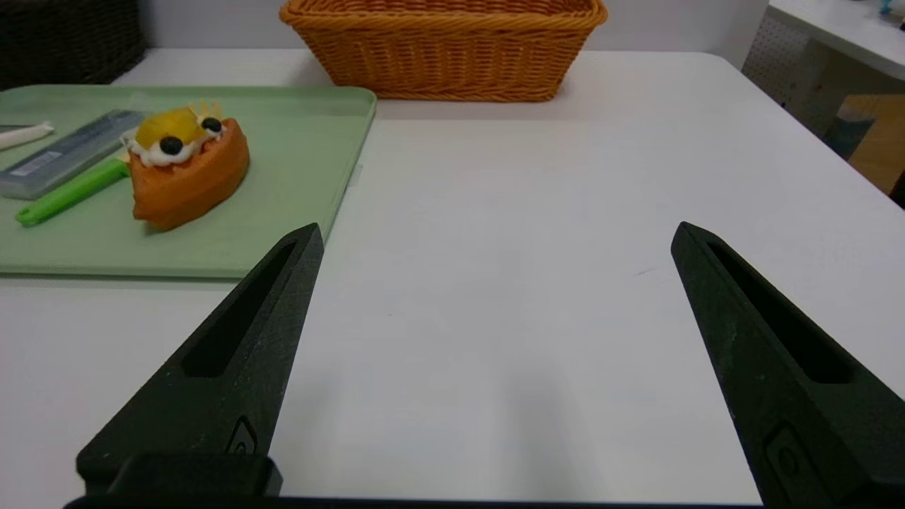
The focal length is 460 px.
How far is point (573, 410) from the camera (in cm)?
20.9
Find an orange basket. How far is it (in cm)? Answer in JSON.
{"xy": [446, 47], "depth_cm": 40.6}
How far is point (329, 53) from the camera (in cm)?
42.1
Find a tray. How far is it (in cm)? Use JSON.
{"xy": [296, 177], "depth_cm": 35.3}
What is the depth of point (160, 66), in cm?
54.1
